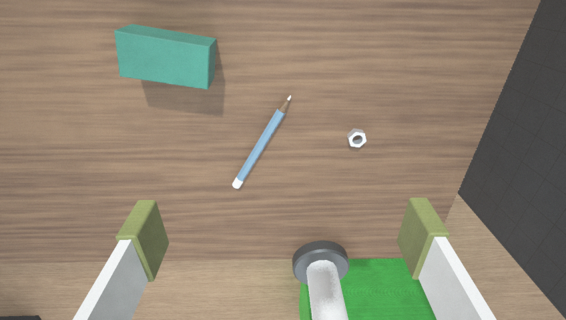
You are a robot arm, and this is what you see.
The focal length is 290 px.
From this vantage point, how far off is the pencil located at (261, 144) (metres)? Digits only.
0.349
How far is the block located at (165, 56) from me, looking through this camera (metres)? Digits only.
0.262
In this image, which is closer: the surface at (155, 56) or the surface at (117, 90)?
surface at (155, 56)
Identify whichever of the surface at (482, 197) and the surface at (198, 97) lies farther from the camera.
surface at (482, 197)
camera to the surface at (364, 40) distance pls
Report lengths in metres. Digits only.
0.300
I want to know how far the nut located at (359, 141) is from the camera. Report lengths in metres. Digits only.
0.358
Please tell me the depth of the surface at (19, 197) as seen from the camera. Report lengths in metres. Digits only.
0.389
